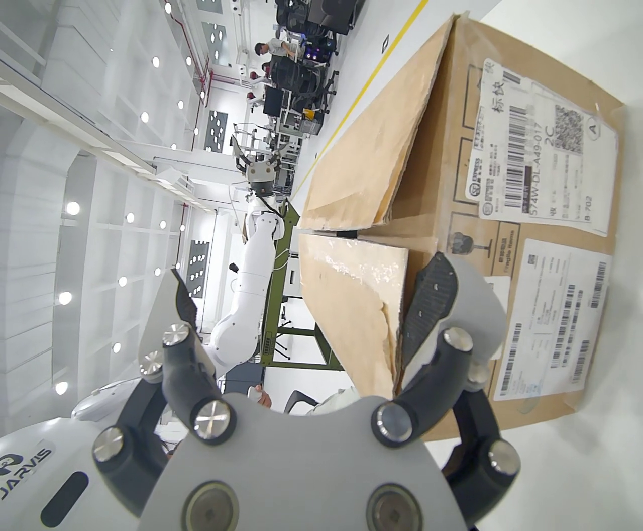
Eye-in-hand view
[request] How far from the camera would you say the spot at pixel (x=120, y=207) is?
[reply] I'd say 16.7 ft.
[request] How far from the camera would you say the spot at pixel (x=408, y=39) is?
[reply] I'd say 5.1 ft.
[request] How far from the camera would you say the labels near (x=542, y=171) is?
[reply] I'd say 0.4 ft.
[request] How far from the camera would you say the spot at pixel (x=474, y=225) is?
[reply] I'd say 0.4 ft.
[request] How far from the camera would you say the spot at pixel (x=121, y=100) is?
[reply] I'd say 13.8 ft.
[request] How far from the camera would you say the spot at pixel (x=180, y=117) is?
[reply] I'd say 19.5 ft.
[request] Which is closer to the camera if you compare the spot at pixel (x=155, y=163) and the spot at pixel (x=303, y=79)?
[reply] The spot at pixel (x=303, y=79) is closest.
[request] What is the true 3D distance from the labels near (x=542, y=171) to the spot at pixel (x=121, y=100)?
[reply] 20.2 ft or so.
